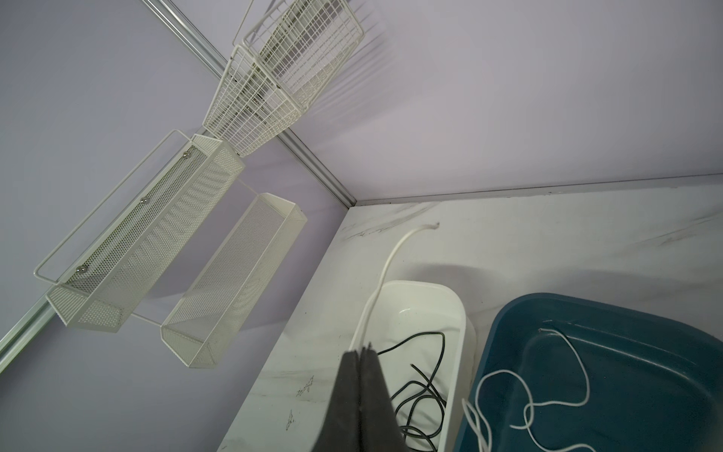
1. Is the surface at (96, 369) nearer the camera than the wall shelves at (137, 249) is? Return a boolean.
false
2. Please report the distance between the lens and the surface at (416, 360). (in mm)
I'd say 363 mm.
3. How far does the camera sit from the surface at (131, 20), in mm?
I'd say 486 mm.
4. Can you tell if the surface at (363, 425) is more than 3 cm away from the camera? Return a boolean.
true
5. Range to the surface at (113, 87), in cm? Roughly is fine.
The camera is 47 cm from the surface at (113, 87).
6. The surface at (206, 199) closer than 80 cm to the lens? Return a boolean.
true
